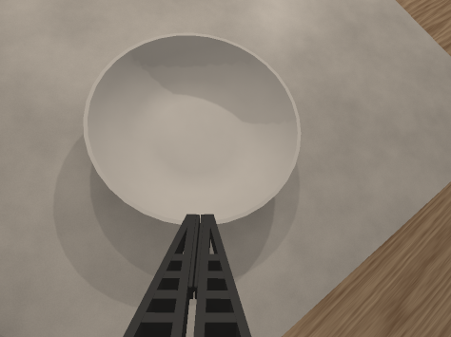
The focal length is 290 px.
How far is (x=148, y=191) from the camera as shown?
23.0cm

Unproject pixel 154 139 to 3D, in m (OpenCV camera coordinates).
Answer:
(-0.063, -0.026, 0.259)

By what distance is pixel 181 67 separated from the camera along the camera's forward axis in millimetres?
276

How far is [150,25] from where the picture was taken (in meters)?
0.306

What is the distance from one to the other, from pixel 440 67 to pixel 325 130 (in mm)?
192

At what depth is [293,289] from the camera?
0.239 meters

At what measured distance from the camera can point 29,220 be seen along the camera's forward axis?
0.225 metres

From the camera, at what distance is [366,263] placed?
0.257 meters

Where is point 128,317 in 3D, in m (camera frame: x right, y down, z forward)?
(-0.071, 0.109, 0.214)

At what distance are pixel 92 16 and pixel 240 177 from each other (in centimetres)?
22.4

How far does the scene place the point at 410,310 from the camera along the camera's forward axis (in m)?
0.250

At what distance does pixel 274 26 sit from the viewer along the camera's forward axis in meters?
0.333

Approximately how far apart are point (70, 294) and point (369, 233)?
0.831 feet

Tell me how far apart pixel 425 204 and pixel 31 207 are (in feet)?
1.161

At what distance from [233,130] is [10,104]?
19.6cm

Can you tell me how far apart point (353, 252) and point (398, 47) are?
0.263 metres

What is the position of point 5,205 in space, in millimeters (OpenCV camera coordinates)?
(-170, 29, 226)

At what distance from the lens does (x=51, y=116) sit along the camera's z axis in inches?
10.04
